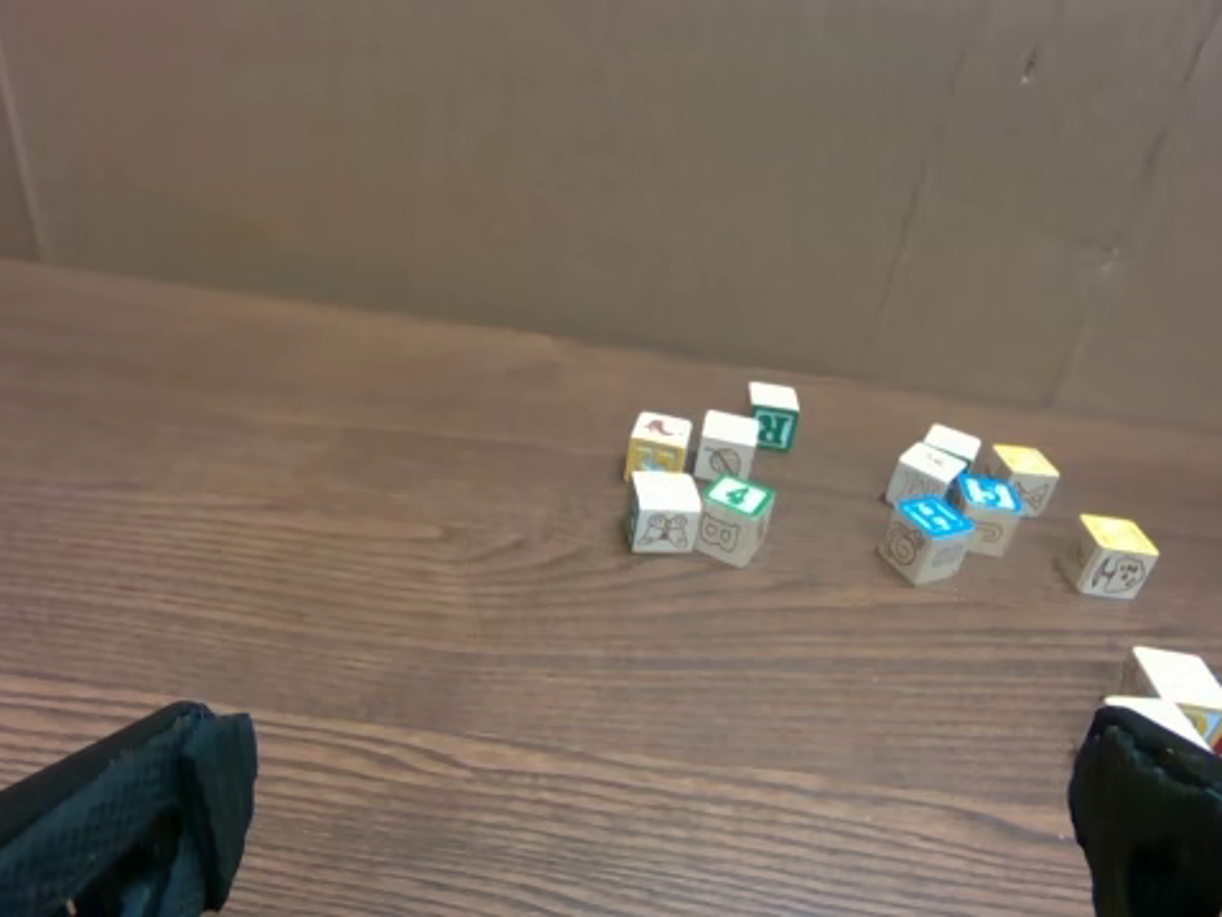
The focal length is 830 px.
Prompt: In the real world, how wide is the white cube seen at (x=665, y=513)?
Response: about 33 mm

Prompt: Estimate the true distance between the yellow-faced cube seen at (x=1106, y=561) and the white cube seen at (x=665, y=513).
Response: about 226 mm

